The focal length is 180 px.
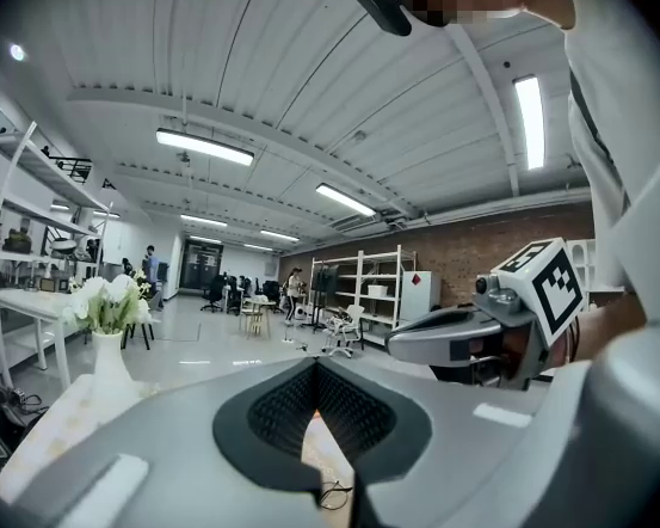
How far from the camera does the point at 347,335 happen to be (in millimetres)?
2839

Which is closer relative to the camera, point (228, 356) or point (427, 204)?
point (228, 356)

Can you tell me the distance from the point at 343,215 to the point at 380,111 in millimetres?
2852

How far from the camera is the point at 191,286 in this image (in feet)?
15.61

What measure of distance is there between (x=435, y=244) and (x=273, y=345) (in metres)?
3.66

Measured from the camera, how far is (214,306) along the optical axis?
4.63m

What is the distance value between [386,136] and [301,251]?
14.305 feet

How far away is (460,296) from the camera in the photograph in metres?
2.87

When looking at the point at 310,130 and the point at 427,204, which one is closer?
the point at 310,130

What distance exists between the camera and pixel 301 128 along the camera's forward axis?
186.3 centimetres

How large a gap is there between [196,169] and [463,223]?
5008mm

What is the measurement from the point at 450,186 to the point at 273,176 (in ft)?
10.00

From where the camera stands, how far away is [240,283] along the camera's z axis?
194.54 inches

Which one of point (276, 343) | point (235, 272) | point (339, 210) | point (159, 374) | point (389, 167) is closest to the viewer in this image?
point (159, 374)

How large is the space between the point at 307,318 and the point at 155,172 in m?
4.97

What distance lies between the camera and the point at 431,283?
2831 mm

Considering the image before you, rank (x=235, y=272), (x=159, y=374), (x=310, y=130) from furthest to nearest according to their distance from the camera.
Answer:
(x=235, y=272) > (x=310, y=130) > (x=159, y=374)

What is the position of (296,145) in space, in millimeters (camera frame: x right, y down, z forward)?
(-394, -1509, 2007)

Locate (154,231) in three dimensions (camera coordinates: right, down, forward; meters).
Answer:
(-5.082, -1.018, 3.797)

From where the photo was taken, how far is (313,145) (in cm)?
215.6

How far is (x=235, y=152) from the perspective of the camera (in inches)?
68.50

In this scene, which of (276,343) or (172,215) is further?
(172,215)

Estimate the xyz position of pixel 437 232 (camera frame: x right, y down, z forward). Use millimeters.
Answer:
(2206, -652, 3414)
